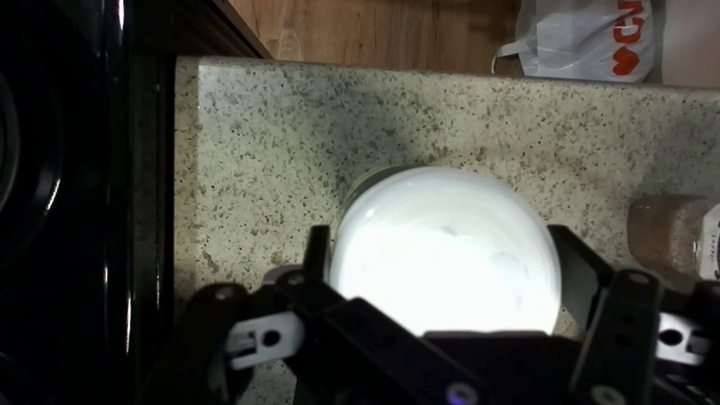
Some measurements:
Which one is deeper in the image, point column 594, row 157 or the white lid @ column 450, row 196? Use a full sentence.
Comparing the white lid @ column 450, row 196 with point column 594, row 157, the object at greater depth is point column 594, row 157.
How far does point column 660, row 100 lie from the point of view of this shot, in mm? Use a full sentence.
Along the camera's viewing axis, point column 660, row 100 is 352 mm out.
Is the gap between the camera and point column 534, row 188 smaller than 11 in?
no
